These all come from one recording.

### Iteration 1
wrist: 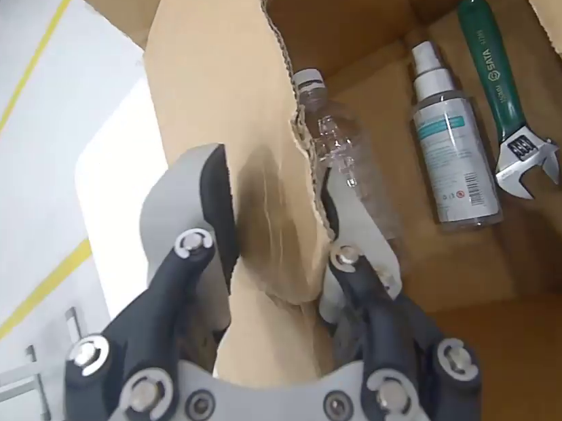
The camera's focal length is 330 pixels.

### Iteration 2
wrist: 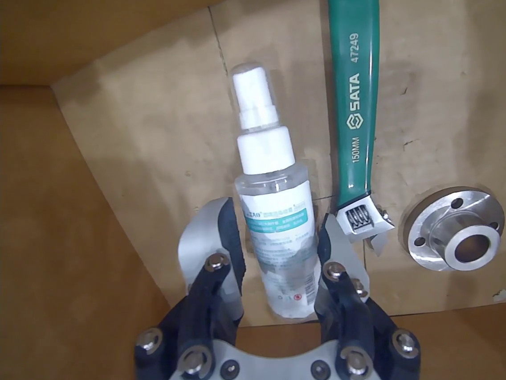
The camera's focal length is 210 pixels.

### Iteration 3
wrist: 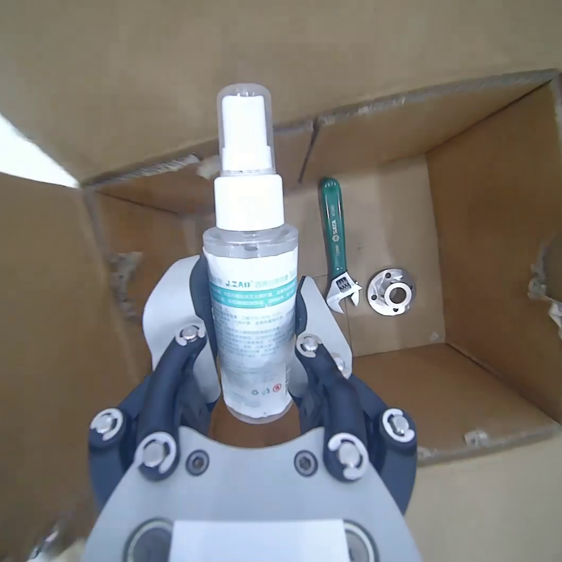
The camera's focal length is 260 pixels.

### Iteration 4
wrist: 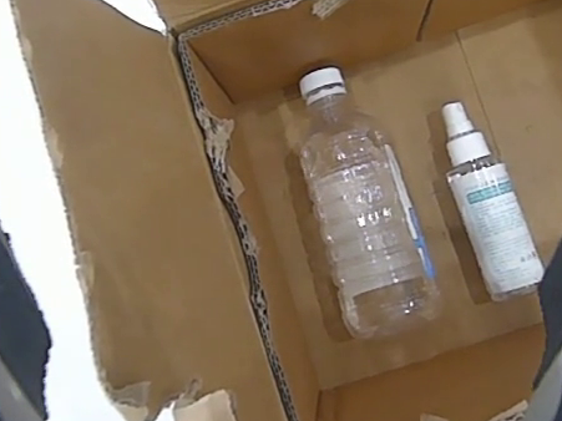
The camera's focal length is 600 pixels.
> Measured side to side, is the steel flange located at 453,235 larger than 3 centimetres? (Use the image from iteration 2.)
Yes.
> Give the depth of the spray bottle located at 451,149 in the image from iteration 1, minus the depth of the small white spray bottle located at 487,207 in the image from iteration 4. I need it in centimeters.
-17.8
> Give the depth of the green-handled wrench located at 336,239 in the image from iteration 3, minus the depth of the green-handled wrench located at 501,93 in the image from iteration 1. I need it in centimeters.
6.8
